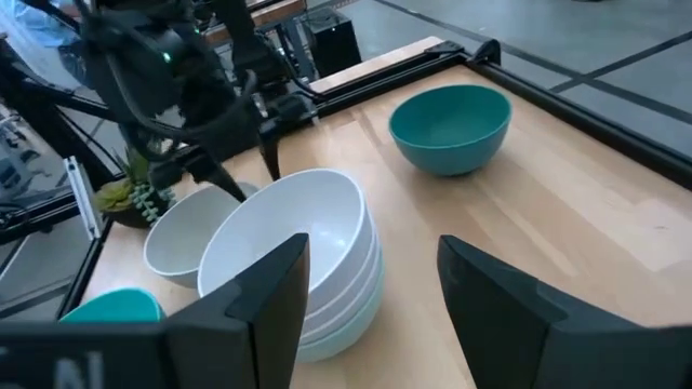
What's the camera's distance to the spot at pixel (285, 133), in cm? 67.1 centimetres.
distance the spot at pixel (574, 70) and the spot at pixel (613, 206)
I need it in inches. 94.5 inches.
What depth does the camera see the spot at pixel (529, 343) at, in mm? 64 millimetres.
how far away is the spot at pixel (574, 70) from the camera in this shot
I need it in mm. 2247 millimetres.
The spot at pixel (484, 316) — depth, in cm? 7.9 centimetres.
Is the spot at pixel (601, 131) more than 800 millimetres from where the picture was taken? No.
